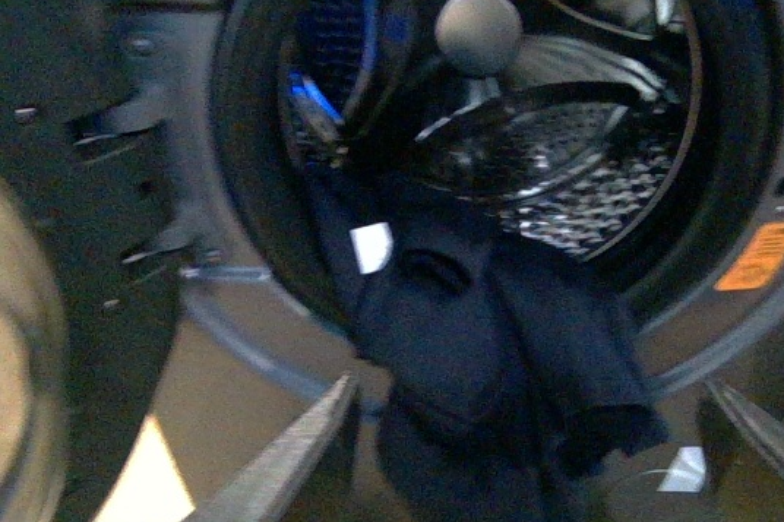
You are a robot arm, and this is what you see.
Question: Is 0.15 metres more than the distance from the fingertips to the clothes at (498, 367)?
1) Yes 2) No
Answer: 2

